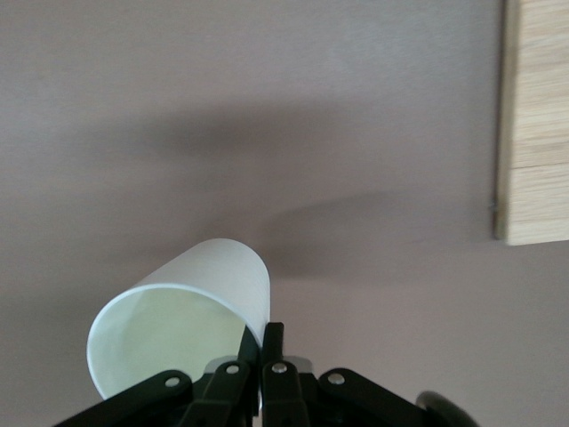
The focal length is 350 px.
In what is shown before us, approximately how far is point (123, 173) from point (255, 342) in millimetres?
170

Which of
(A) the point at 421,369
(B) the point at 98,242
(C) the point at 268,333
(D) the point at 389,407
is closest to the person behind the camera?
(D) the point at 389,407

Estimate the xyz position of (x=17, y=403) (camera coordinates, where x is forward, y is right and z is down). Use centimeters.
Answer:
(32.5, -25.5, 17.9)

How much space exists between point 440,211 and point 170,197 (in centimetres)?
19.4

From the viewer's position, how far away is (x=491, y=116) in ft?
0.722

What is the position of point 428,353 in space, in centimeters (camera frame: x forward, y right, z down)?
(28.3, 11.8, 11.5)

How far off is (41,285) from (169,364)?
0.575ft

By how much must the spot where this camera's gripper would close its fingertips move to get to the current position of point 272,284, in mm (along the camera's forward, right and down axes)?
(105, 0, -6)

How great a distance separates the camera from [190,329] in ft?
0.654

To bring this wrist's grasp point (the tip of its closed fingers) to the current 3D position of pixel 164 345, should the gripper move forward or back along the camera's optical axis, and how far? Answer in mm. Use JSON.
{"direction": "forward", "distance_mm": 19}

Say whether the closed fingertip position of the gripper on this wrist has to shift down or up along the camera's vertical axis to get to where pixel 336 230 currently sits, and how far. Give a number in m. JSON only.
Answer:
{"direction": "up", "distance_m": 0.048}

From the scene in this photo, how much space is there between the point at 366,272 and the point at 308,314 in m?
0.059

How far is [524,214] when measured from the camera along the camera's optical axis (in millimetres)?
227

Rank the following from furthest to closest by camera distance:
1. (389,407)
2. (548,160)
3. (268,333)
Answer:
(548,160), (268,333), (389,407)

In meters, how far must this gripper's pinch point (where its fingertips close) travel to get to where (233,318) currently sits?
0.056

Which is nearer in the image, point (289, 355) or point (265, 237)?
point (265, 237)

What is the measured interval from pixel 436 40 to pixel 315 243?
15.3 centimetres

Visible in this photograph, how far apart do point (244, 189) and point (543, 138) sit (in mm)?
194

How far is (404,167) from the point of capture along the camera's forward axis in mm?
234

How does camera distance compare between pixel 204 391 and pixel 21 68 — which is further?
pixel 21 68

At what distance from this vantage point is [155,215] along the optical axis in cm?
25.5

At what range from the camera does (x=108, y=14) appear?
212 millimetres

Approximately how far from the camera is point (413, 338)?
10.99 inches

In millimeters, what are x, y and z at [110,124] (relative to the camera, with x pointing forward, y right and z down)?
(234, -120, -62)

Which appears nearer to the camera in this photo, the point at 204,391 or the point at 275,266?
the point at 204,391

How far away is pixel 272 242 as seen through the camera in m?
0.257

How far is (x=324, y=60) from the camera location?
0.214 meters
